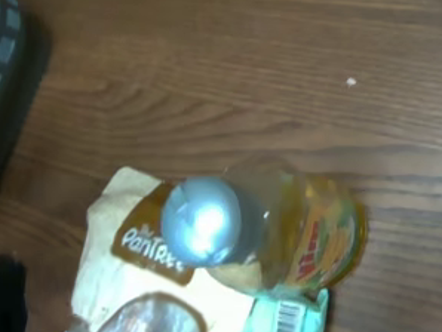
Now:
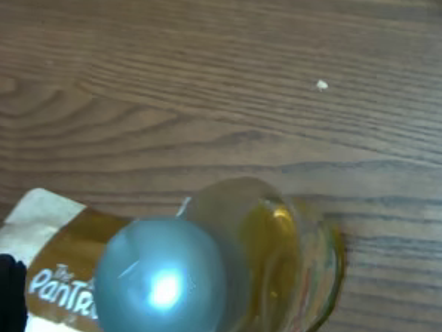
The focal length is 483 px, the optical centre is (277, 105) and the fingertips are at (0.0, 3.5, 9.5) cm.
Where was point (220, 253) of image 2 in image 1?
[240, 201]
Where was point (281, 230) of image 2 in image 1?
[292, 191]
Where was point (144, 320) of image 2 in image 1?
[190, 238]
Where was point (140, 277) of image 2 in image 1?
[188, 213]
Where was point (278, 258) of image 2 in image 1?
[289, 210]
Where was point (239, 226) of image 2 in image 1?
[260, 186]
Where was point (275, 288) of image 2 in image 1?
[285, 229]
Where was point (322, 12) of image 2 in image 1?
[352, 19]
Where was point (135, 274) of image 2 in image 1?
[185, 211]
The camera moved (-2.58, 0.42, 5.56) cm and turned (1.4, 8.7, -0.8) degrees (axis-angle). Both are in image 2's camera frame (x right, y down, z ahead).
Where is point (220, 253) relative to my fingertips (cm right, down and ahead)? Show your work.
In image 1: (240, 201)
Lens distortion: small
Corrected for the turn = (240, 201) rotated by (-1.4, -8.7, 0.8) degrees = (163, 215)
Parallax in x = 163 - 220 = -57 px
Pixels from centre = 163 - 277 = -114 px
Depth = (focal length × move right - pixels from centre × move ahead) / parallax = (483 × (-2.58) - (-114) × 5.56) / (-57) = (-1246.14 - (-633.84)) / (-57) = -612.3 / (-57) = 10.7 cm
Right of the camera = (x - centre x) × depth / focal length = (220 - 277) × 10.7 / 483 = -1.3 cm
Down from the camera = (y - centre y) × depth / focal length = (253 - 105) × 10.7 / 483 = 3.3 cm
From the fingertips = (right, down, depth) - fingertips = (-1.3, 3.3, 10.7) - (0.0, 3.5, 9.5) = (-1.3, -0.2, 1.2) cm
Would closing now pinch that exact spot? maybe
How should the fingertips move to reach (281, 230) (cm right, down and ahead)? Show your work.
In image 1: (292, 191)
Lens distortion: small
Corrected for the turn = (292, 191) rotated by (-1.4, -8.7, 0.8) degrees = (217, 204)
Parallax in x = 217 - 281 = -64 px
Pixels from centre = 217 - 277 = -60 px
Depth = (focal length × move right - pixels from centre × move ahead) / parallax = (483 × (-2.58) - (-60) × 5.56) / (-64) = (-1246.14 - (-333.6)) / (-64) = -912.54 / (-64) = 14.3 cm
Right of the camera = (x - centre x) × depth / focal length = (281 - 277) × 14.3 / 483 = 0.1 cm
Down from the camera = (y - centre y) × depth / focal length = (230 - 105) × 14.3 / 483 = 3.7 cm
From the fingertips = (right, down, depth) - fingertips = (0.1, 3.7, 14.3) - (0.0, 3.5, 9.5) = (0.1, 0.2, 4.8) cm
Would closing now pinch that exact spot? no
